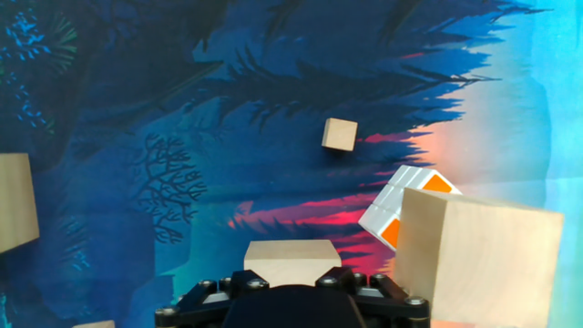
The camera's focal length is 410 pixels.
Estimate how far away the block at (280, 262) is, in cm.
24.5
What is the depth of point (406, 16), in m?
0.30
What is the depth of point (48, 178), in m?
0.29
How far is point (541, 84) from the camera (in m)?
0.32
